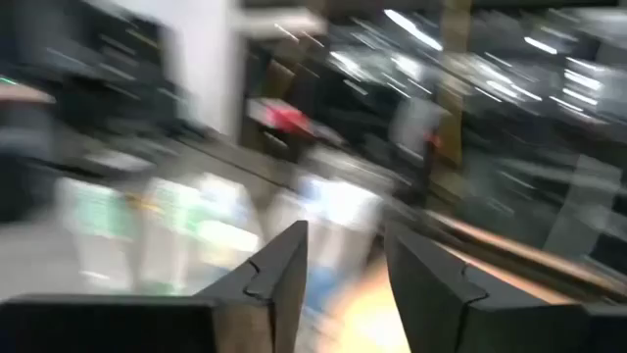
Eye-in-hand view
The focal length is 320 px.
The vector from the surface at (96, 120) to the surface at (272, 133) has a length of 178 centimeters.
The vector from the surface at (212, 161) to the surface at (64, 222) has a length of 184 centimeters.
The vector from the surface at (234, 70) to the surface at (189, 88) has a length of 60 centimeters.
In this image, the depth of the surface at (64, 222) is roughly 219 centimeters.
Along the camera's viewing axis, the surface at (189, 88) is 390 centimeters out.
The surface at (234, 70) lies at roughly 397 centimeters from the camera.
